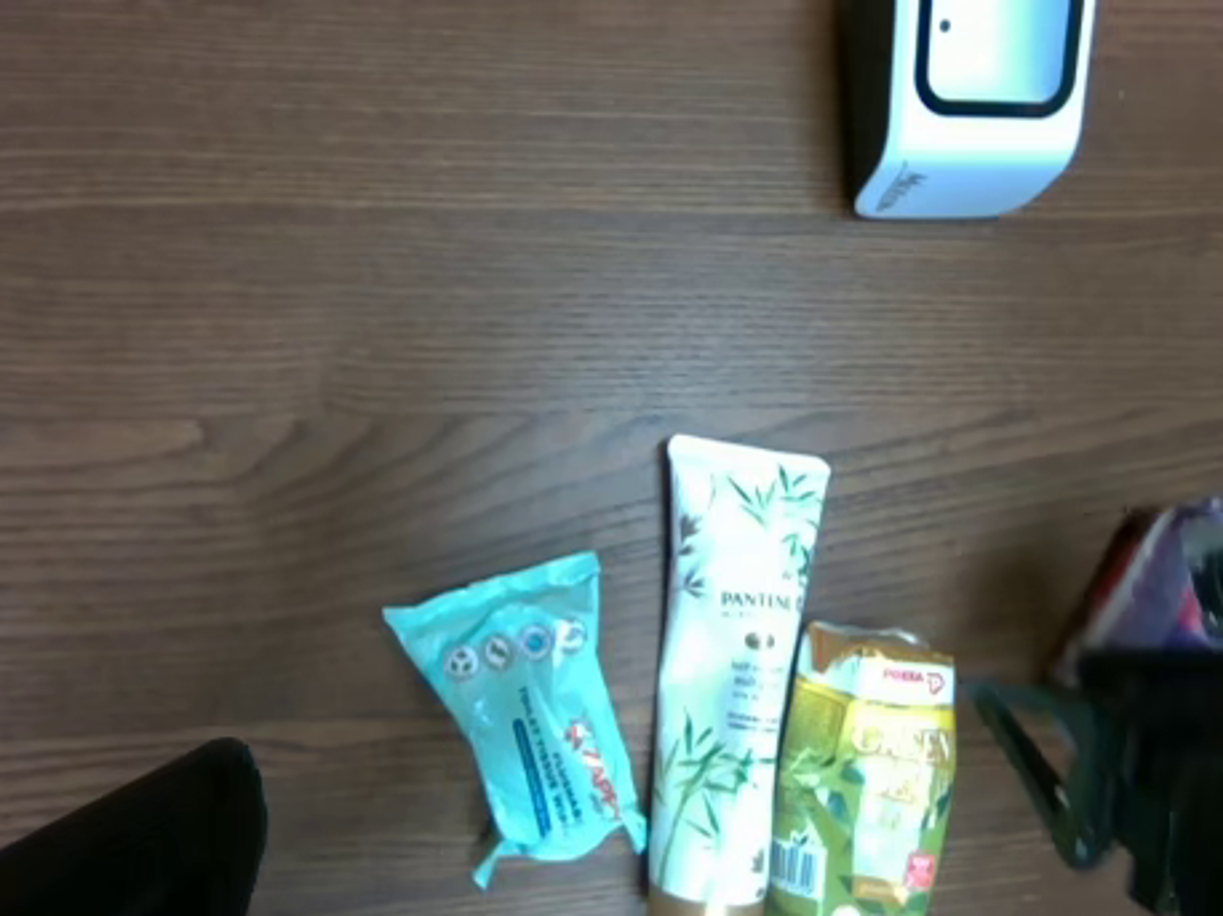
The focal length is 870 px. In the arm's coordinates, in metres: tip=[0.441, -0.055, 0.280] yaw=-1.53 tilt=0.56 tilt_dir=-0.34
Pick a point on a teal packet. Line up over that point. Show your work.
Teal packet: at (500, 639)
Going straight down, the gripper lands at: (552, 602)
Offset right in the picture ≈ -0.020 m
Offset up in the picture ≈ -0.014 m
Picture right, in the arm's axes = (cos(yaw), sin(yaw)) = (cos(-1.53), sin(-1.53)) = (0.041, -0.999)
Picture up, in the arm's axes = (-sin(yaw), cos(yaw)) = (0.999, 0.041)
Move = offset right × picture right + offset up × picture up = -0.020 × (0.041, -0.999) + (-0.014) × (0.999, 0.041) = (-0.015, 0.019) m
Goal = tip + move = (0.441, -0.055) + (-0.015, 0.019) = (0.426, -0.036) m
Length of the move = √((-0.015)² + 0.019²) = 0.024 m
Lined up already (within 0.02 m)? 0.024 ≥ 0.02, so no
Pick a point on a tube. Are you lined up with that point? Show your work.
Tube: at (743, 490)
Going straight down, the gripper lands at: (552, 602)
Offset right in the picture ≈ 0.081 m
Offset up in the picture ≈ 0.048 m
Picture right, in the arm's axes = (cos(yaw), sin(yaw)) = (cos(-1.53), sin(-1.53)) = (0.041, -0.999)
Picture up, in the arm's axes = (-sin(yaw), cos(yaw)) = (0.999, 0.041)
Move = offset right × picture right + offset up × picture up = 0.081 × (0.041, -0.999) + 0.048 × (0.999, 0.041) = (0.051, -0.079) m
Goal = tip + move = (0.441, -0.055) + (0.051, -0.079) = (0.492, -0.134) m
Length of the move = √(0.051² + (-0.079)²) = 0.094 m
Lined up (within 0.02 m)? 0.094 ≥ 0.02, so no
